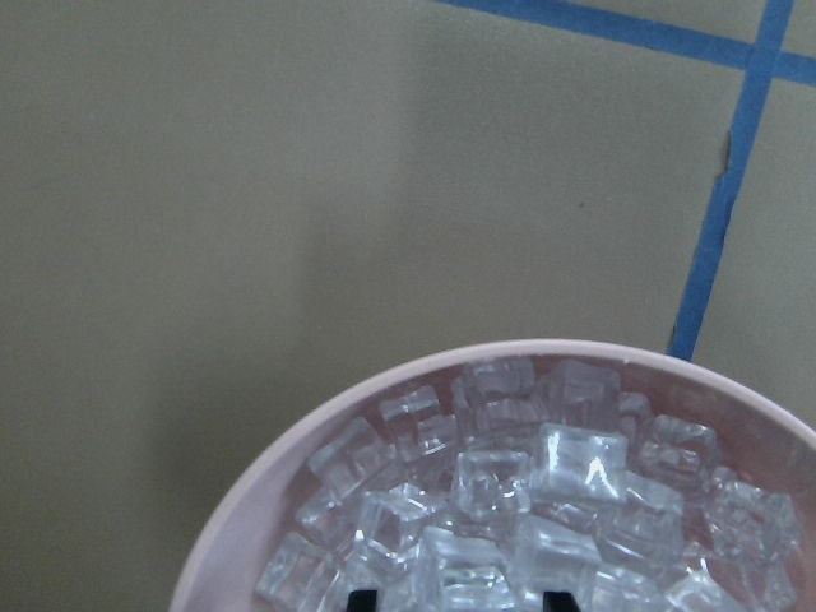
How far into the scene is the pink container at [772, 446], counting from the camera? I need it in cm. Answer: 16.0
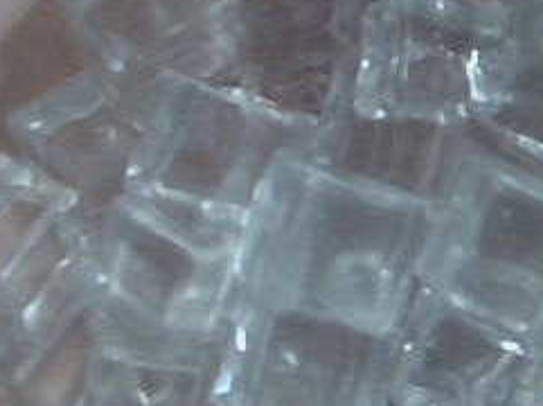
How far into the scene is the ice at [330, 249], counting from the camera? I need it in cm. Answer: 16.9
